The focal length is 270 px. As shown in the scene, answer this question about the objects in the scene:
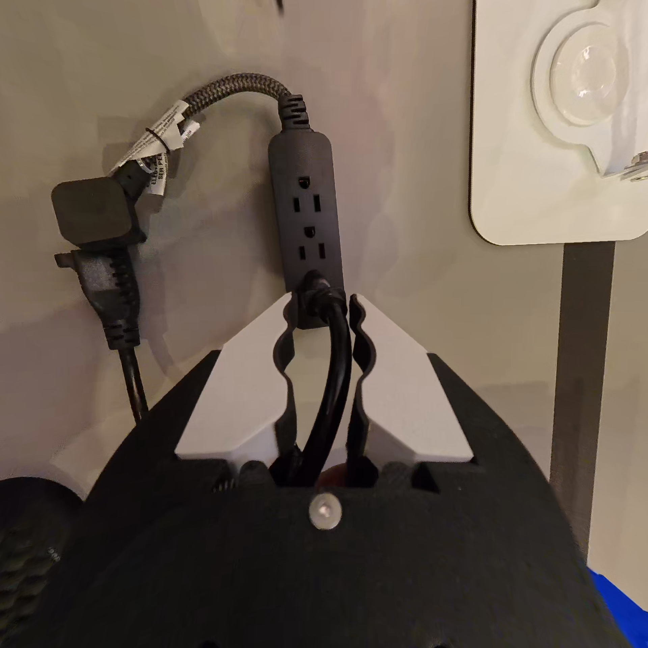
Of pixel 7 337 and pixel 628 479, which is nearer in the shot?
pixel 7 337

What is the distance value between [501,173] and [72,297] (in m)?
0.319

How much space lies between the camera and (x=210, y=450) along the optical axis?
0.063 m

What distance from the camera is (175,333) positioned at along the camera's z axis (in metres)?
0.197

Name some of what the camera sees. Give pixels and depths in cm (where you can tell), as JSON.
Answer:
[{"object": "dark band", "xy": [582, 350]}, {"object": "black power strip", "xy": [305, 210], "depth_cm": 16.8}, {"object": "clear dome", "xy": [587, 76]}, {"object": "black plug", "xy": [317, 291], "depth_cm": 14.5}]

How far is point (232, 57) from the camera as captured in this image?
0.578 ft

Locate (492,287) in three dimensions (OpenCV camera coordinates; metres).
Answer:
(0.137, -0.030, 0.220)

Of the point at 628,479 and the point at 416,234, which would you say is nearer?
the point at 416,234

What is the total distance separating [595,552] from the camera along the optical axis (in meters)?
0.272

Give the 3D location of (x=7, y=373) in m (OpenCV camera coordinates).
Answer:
(-0.219, 0.034, 0.188)

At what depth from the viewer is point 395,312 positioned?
0.214 metres

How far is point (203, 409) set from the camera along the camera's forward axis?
0.073m

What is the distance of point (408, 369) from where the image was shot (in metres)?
0.087

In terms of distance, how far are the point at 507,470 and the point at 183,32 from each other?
27.5 cm

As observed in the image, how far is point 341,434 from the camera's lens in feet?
0.733

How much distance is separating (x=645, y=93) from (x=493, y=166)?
12.9 cm

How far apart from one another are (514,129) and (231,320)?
25.2 cm

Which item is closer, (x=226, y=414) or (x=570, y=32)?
(x=226, y=414)
